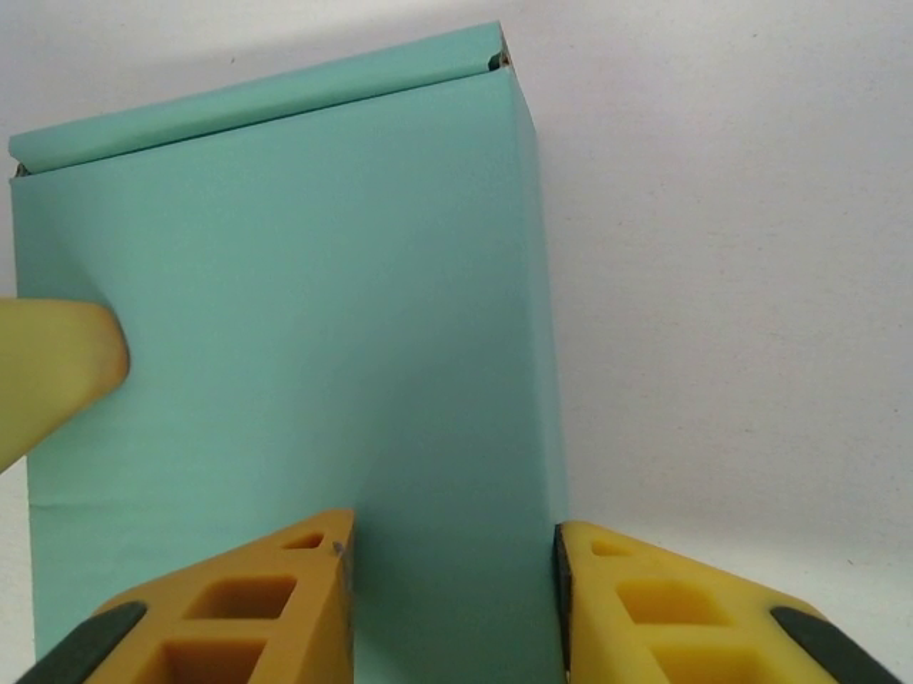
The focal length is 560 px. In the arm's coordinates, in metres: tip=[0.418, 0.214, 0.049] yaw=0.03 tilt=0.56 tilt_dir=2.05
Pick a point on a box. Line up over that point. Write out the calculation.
Box: at (286, 285)
Where the gripper would land: (465, 552)
Error right in the picture: about -0.029 m
Error up in the picture: about 0.045 m
Picture right, in the arm's axes = (cos(yaw), sin(yaw)) = (cos(0.03), sin(0.03)) = (1.000, 0.030)
Picture up, in the arm's axes = (-sin(yaw), cos(yaw)) = (-0.030, 1.000)
Move = error right * picture right + error up * picture up = -0.029 * (1.000, 0.030) + 0.045 * (-0.030, 1.000) = (-0.030, 0.044) m
Target = tip + move = (0.418, 0.214) + (-0.030, 0.044) = (0.388, 0.258) m
Distance to move = sqrt((-0.030)^2 + 0.044^2) = 0.053 m
Already lined up (within 0.02 m)? 0.053 >= 0.02, so no
